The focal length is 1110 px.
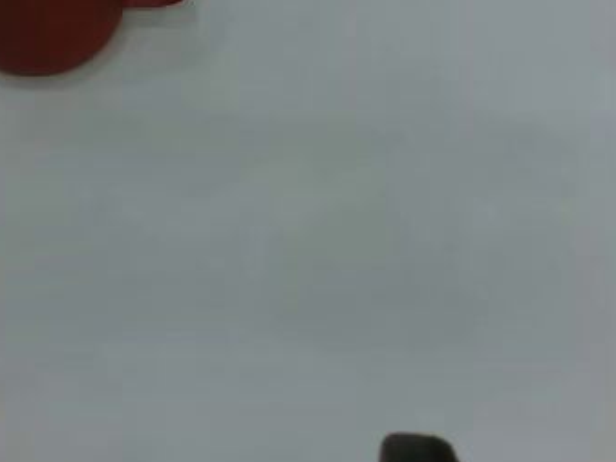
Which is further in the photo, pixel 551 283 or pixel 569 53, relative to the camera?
pixel 569 53

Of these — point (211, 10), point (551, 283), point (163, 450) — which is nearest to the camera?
point (163, 450)

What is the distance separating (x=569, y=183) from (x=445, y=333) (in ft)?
0.347

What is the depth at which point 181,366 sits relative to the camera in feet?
1.630

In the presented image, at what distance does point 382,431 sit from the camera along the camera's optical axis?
19.35 inches

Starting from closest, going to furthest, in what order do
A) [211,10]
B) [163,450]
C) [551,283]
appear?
1. [163,450]
2. [551,283]
3. [211,10]

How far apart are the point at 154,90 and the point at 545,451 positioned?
0.842ft

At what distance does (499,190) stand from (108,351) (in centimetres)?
20.6

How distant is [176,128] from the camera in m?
0.556

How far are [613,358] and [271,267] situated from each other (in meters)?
0.160

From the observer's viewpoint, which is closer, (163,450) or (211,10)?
(163,450)

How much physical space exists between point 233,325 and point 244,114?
0.117 m

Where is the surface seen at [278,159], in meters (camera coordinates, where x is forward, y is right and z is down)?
(0.552, -0.014, -0.036)

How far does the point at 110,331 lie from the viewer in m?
0.502

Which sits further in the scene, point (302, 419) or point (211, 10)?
point (211, 10)

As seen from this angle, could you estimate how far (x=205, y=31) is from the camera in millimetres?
585

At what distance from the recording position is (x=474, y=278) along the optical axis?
20.89 inches

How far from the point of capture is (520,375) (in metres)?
0.510

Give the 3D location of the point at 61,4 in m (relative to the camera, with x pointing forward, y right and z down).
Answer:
(0.526, -0.118, -0.109)

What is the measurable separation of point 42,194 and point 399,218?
0.173m

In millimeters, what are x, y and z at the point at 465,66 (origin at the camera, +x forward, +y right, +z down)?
(588, 82, -86)

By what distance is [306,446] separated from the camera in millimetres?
485

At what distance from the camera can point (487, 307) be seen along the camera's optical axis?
52.4 cm
